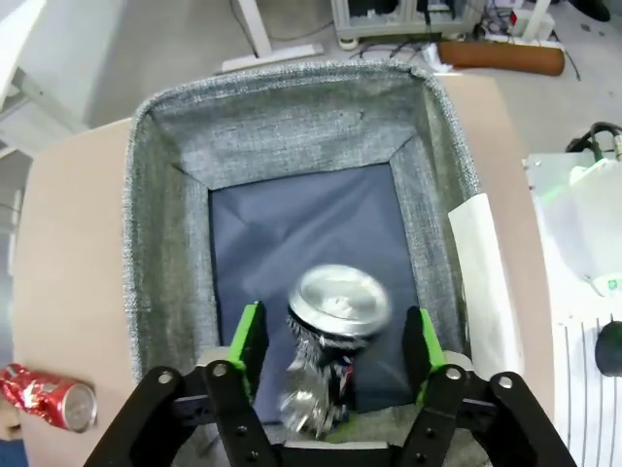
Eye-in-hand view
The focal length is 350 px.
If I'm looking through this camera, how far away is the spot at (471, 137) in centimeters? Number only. 24.2
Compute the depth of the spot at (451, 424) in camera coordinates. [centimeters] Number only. 7.8
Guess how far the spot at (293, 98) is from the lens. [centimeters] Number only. 19.8
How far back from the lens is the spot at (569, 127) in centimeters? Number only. 93.2
